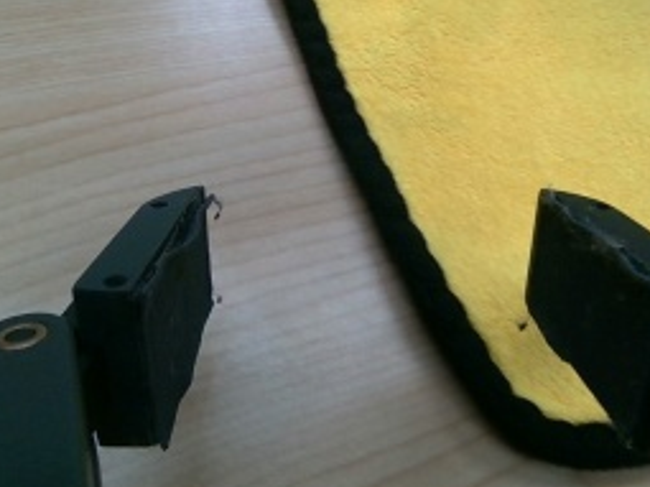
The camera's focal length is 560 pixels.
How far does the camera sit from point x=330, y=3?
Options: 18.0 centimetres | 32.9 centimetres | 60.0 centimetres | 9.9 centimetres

18.0 centimetres

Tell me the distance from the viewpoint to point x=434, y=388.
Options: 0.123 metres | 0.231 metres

0.123 metres

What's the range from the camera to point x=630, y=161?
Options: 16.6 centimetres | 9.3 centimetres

16.6 centimetres

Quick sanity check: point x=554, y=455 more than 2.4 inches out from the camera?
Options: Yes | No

Yes

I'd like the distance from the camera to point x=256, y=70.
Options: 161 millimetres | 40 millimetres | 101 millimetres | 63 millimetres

161 millimetres

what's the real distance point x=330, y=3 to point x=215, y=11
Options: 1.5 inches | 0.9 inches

1.5 inches

